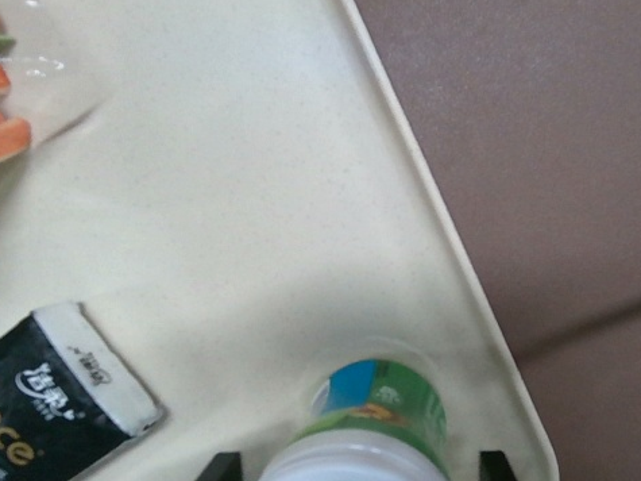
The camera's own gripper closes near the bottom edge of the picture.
Which way should I jog the tool to line it up with the tray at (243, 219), left or right?
Answer: left
Along the approach direction, how far is the tray past the fingertips (cm)? Just the number.
Answer: 3.9
The tray relative to the end effector axis, up/down, as seen from the wrist camera (cm)? Just the number. Count up as positive.
Answer: 7.3
